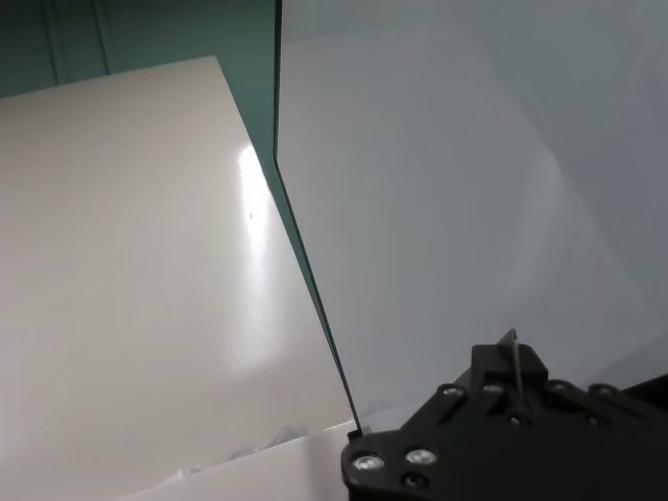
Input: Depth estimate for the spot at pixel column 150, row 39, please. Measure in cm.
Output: 181.3 cm.
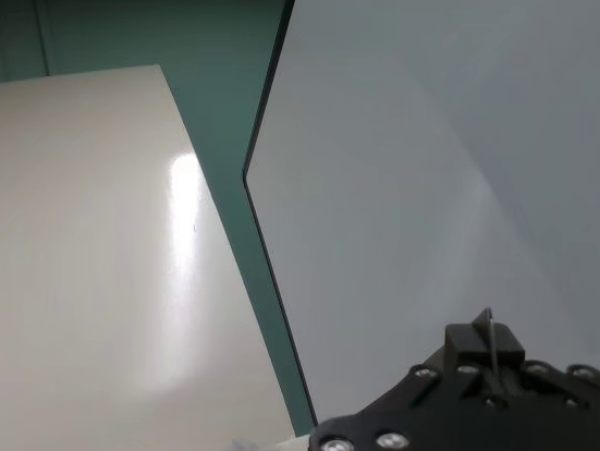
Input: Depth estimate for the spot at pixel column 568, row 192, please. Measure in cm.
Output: 33.6 cm.
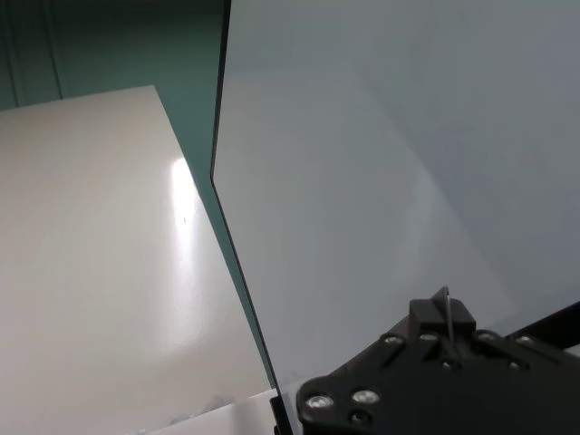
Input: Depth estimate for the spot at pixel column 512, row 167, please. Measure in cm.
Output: 25.3 cm.
